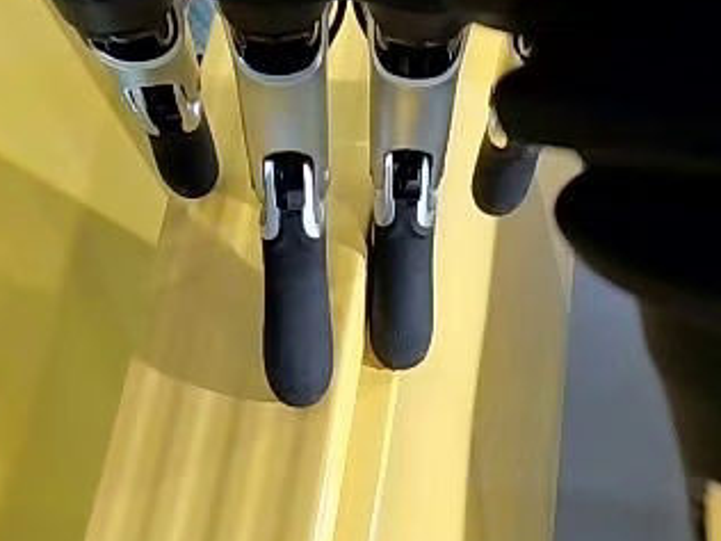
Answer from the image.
farthest of the surface at column 160, row 421 and the surface at column 658, row 151 = The surface at column 160, row 421.
camera proximity the surface at column 128, row 3 vs the surface at column 336, row 359 = The surface at column 128, row 3.
the surface at column 117, row 533 camera range = 137mm.
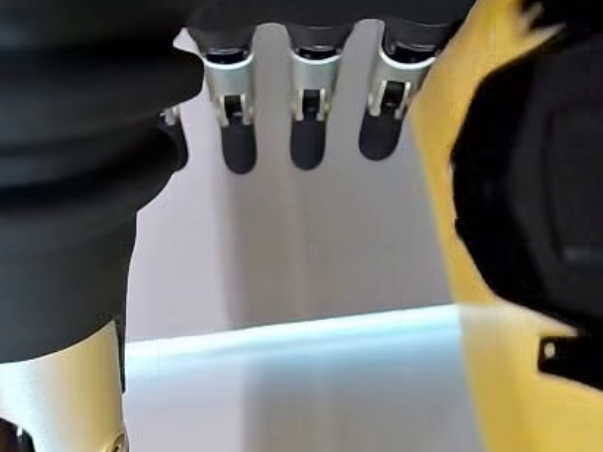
farthest of the surface at column 389, row 8 and the surface at column 275, row 421 = The surface at column 275, row 421.
camera proximity the surface at column 275, row 433 vs the surface at column 60, row 289 = The surface at column 60, row 289.
the surface at column 253, row 380 camera range = 644mm.
